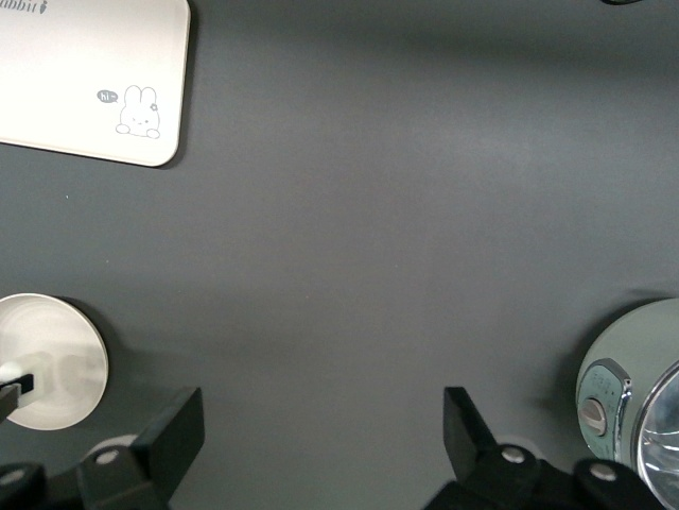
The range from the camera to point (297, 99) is 20.3 inches.
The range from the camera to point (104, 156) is 21.3 inches.
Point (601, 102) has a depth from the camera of 19.2 inches.
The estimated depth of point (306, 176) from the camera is 20.8 inches.
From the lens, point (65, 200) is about 22.0 inches away.
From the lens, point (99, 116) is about 21.0 inches away.
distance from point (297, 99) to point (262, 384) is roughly 15.2 inches
